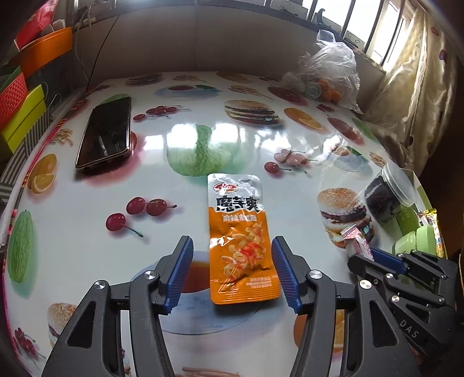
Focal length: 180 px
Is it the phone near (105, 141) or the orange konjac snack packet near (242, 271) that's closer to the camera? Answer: The orange konjac snack packet.
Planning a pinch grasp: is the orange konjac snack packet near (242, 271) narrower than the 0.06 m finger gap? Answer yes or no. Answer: Yes.
